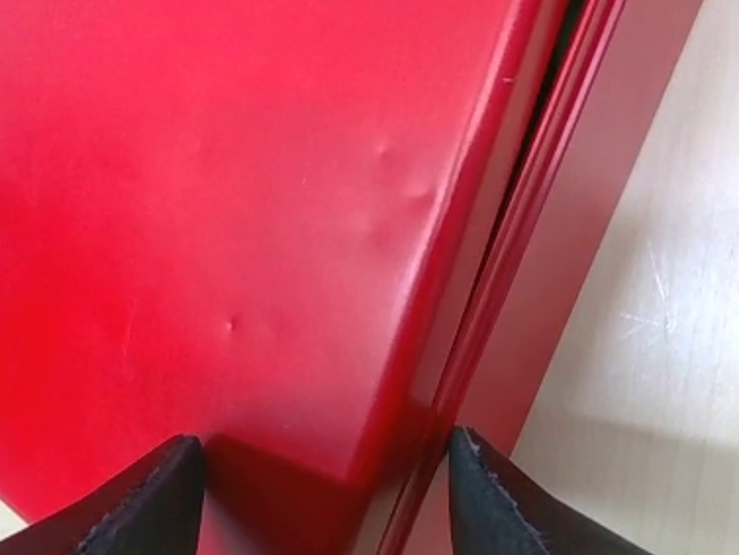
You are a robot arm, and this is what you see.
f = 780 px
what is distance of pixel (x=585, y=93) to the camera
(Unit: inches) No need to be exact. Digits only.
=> 5
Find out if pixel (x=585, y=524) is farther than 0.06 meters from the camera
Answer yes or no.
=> yes
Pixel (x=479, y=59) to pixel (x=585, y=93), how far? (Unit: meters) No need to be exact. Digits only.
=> 0.02
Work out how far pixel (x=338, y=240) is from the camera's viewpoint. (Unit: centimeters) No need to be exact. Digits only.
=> 13
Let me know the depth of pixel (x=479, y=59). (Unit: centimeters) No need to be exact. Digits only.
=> 12
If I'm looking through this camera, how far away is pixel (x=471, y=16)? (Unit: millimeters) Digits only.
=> 121
